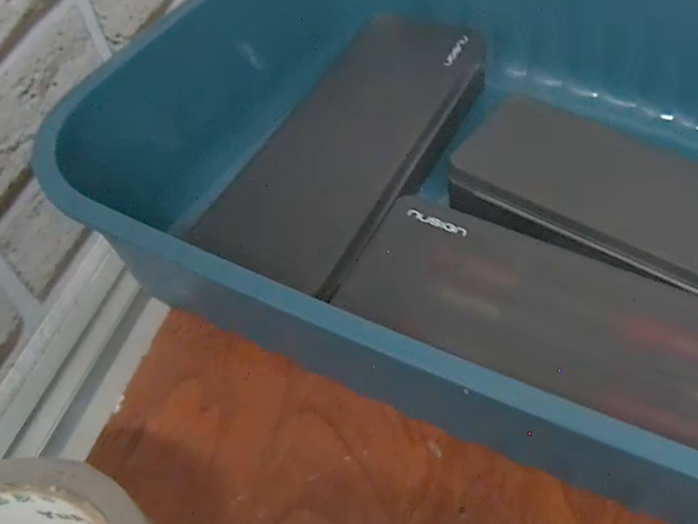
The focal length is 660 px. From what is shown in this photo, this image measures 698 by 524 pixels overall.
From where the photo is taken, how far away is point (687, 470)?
6.20 inches

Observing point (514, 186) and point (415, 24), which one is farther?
point (415, 24)

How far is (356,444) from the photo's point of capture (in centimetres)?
26.8

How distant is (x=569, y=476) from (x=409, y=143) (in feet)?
0.548

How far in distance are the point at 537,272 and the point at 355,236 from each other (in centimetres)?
7.8

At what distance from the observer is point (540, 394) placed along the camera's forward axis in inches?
7.10

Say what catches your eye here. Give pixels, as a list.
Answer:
- teal storage box [598,459]

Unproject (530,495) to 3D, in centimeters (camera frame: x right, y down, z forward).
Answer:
(7.0, 8.5, 24.2)

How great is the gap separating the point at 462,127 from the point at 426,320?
5.76 inches

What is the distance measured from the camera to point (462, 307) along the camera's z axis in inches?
10.19

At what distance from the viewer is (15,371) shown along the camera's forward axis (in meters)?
0.351

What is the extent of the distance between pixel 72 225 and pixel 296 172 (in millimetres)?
133

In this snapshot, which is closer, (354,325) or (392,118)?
(354,325)

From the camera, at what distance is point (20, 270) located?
14.03 inches

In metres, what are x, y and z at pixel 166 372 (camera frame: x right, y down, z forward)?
(-0.072, 0.045, 0.301)

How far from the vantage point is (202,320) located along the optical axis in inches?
12.43

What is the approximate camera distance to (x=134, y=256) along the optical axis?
261 millimetres

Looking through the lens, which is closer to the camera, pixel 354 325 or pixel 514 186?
pixel 354 325
